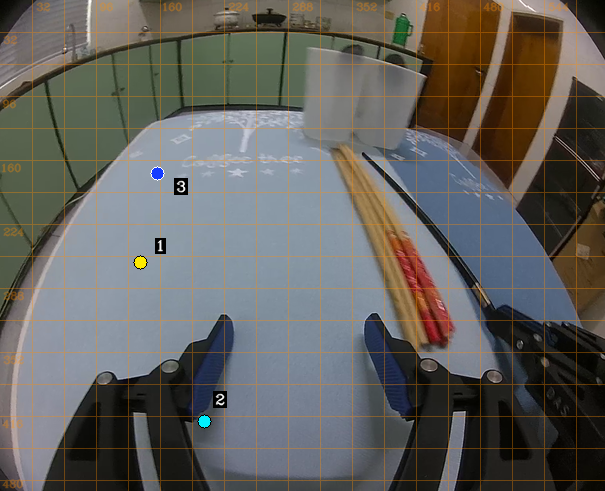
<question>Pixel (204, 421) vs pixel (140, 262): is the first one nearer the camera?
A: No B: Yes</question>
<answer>B</answer>
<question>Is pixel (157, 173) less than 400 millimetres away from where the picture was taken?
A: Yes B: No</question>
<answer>A</answer>
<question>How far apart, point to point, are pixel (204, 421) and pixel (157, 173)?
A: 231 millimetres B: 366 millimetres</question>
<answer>A</answer>
